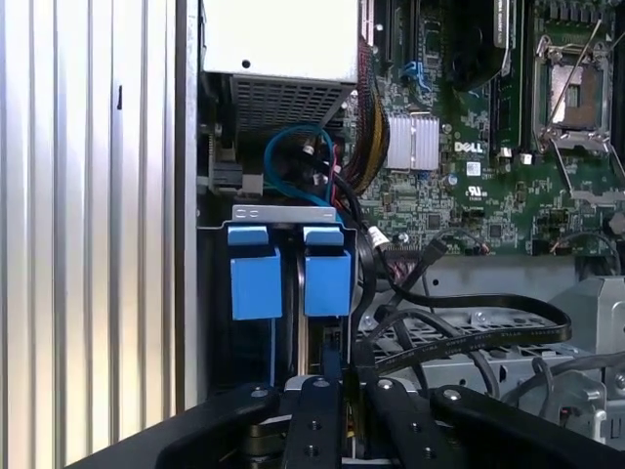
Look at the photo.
(1) The disk at (327,275) to the spot at (60,199), how far? Measure in centimetres. Answer in JSON.
Solution: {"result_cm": 23.5}
(2) Is the disk at (327,275) in front of the spot at (212,420), as seen from the camera? Answer in JSON.
Solution: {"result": false}
(3) At what distance from the camera does the spot at (350,22) appear? Measure in centimetres. Answer in JSON.
Solution: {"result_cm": 15.6}
